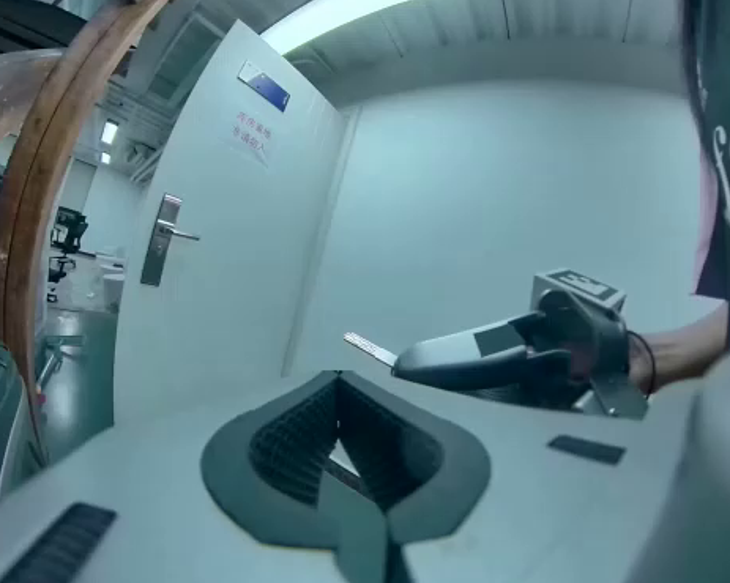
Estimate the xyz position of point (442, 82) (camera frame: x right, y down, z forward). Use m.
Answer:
(0.492, -1.179, 1.046)

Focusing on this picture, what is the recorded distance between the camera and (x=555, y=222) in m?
0.85

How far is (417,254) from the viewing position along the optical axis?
43.60 inches

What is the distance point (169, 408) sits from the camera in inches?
32.82

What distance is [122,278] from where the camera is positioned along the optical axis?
2662 mm

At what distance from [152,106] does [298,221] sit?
2544 millimetres

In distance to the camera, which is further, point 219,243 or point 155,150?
point 155,150

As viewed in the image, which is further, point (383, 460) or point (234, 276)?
point (234, 276)

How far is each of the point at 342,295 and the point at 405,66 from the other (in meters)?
1.54

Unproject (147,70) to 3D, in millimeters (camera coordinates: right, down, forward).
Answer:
(-1906, -1914, 1013)

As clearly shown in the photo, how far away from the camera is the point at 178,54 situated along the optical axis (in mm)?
1090

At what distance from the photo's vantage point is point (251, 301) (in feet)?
3.58

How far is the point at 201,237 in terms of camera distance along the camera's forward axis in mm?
801

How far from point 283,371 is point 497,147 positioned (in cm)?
168.3

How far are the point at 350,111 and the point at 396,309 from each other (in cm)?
130.7

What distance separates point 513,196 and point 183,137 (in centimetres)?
137.9

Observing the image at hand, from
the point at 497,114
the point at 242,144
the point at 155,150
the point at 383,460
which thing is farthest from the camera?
the point at 155,150

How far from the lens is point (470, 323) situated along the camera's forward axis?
3.276ft

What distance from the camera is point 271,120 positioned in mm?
896

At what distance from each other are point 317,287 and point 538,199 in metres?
1.18

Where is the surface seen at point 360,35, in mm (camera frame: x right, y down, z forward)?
(28, -1688, 1046)

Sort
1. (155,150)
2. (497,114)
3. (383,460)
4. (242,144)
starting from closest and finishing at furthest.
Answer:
(383,460) → (242,144) → (497,114) → (155,150)

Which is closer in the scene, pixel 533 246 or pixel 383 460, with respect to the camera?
pixel 383 460
